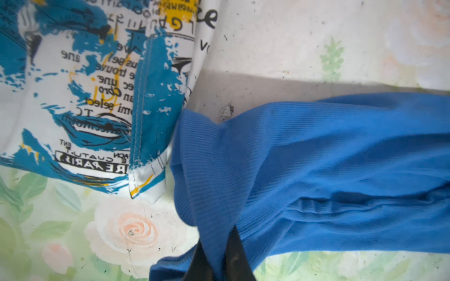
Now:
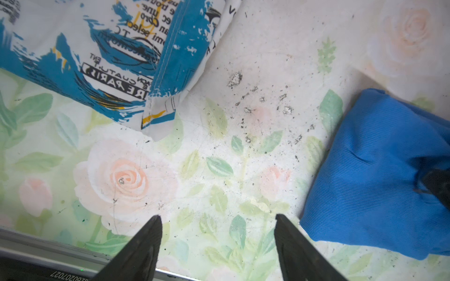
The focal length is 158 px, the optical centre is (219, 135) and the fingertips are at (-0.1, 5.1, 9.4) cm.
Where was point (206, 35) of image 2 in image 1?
[178, 88]
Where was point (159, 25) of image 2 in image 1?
[122, 93]
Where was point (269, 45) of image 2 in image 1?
[259, 66]
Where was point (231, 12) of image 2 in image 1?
[203, 48]
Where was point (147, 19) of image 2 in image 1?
[107, 91]
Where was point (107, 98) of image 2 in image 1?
[89, 179]
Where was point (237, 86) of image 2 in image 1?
[229, 119]
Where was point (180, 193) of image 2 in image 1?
[190, 234]
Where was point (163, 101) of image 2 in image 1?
[147, 167]
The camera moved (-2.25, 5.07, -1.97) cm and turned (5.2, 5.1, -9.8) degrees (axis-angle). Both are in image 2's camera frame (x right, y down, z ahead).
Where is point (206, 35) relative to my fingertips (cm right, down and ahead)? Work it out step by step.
In image 1: (178, 88)
Lens distortion: small
Without the rotation = (178, 88) rotated by (-5.2, -5.1, 9.8) degrees = (171, 95)
Parallax in y = 95 − 35 = 60 px
Pixels from centre = 95 − 135 = -40 px
Depth = (focal length × move down − pixels from centre × move ahead) / parallax = (158 × 5.07 − (-40) × (-1.97)) / 60 = (801.06 − 78.8) / 60 = 722.26 / 60 = 12.0 cm
Right of the camera ≈ -1.0 cm
Down from the camera ≈ -7.1 cm
From the fingertips = (right, down, depth) − fingertips = (-1.0, -7.1, 12.0) − (-0.1, 5.1, 9.4) = (-0.9, -12.2, 2.6) cm
Would closing now pinch that exact spot? no
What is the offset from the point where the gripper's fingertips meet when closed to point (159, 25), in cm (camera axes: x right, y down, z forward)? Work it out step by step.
In image 1: (122, 93)
Lens distortion: small
Without the rotation = (122, 93) rotated by (-5.2, -5.1, 9.8) degrees = (112, 88)
Parallax in y = 88 − 25 = 63 px
Pixels from centre = 88 − 135 = -47 px
Depth = (focal length × move down − pixels from centre × move ahead) / parallax = (158 × 5.07 − (-47) × (-1.97)) / 63 = (801.06 − 92.59) / 63 = 708.47 / 63 = 11.2 cm
Right of the camera ≈ -4.2 cm
Down from the camera ≈ -7.3 cm
From the fingertips = (right, down, depth) − fingertips = (-4.2, -7.3, 11.2) − (-0.1, 5.1, 9.4) = (-4.1, -12.4, 1.8) cm
Would closing now pinch that exact spot? no
